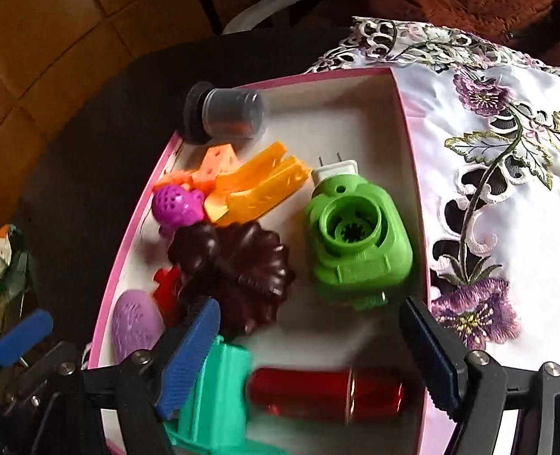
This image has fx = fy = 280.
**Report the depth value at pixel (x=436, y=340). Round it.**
Maybe 8 centimetres.

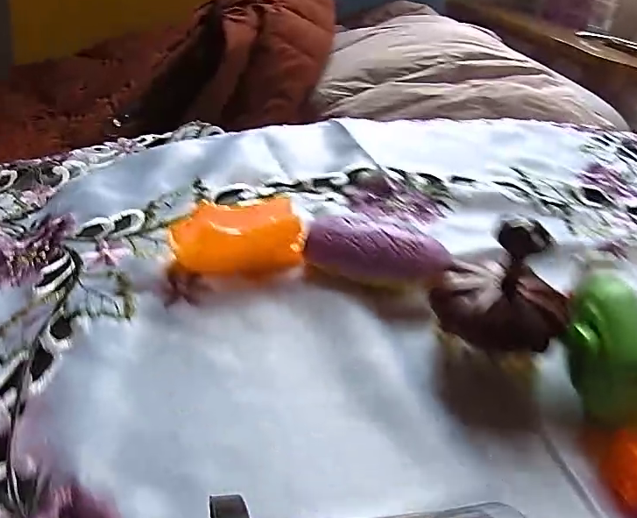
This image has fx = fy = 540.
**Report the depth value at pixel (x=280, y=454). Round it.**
Maybe 19 centimetres.

